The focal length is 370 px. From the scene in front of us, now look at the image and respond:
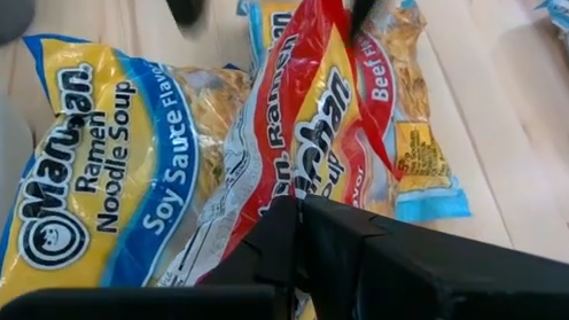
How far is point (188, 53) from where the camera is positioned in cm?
23.5

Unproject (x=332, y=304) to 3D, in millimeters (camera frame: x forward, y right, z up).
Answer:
(76, 9, -29)

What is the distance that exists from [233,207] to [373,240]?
0.184 ft

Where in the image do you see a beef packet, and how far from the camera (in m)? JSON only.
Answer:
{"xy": [413, 134], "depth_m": 0.205}

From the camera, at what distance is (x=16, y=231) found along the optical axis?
5.04 inches

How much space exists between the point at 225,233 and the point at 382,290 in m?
0.062

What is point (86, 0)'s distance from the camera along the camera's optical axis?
0.234 metres

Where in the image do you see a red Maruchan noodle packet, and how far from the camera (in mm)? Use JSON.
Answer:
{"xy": [318, 121], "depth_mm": 111}

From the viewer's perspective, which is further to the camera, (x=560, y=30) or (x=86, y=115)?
(x=560, y=30)

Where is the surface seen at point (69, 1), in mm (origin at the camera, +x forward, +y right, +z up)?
(231, -141, 104)

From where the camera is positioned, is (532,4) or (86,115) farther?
(532,4)

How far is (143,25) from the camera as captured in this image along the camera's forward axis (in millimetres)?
235

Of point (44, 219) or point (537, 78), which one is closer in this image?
point (44, 219)

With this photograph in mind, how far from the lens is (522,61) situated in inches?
11.22

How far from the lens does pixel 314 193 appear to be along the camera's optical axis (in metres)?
0.106

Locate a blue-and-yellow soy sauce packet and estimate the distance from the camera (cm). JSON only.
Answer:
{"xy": [109, 168], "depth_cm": 15.1}

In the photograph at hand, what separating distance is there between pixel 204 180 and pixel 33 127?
11.6cm

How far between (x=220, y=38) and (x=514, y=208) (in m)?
0.218

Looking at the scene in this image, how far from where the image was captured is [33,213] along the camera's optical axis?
132mm

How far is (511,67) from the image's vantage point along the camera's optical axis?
0.922 ft
